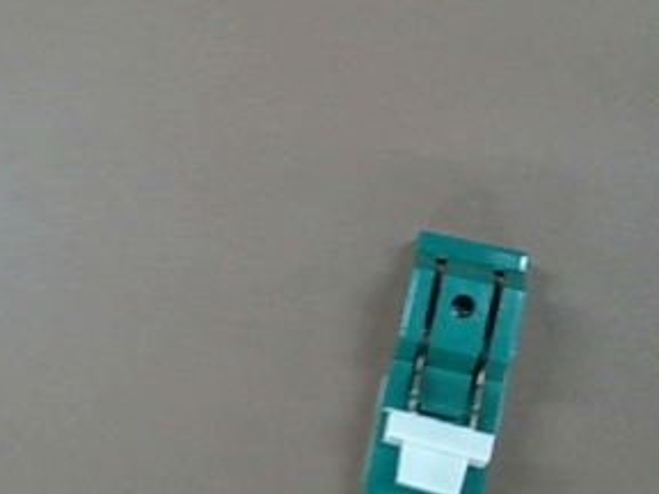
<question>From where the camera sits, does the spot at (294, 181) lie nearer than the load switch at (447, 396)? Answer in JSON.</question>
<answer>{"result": false}</answer>
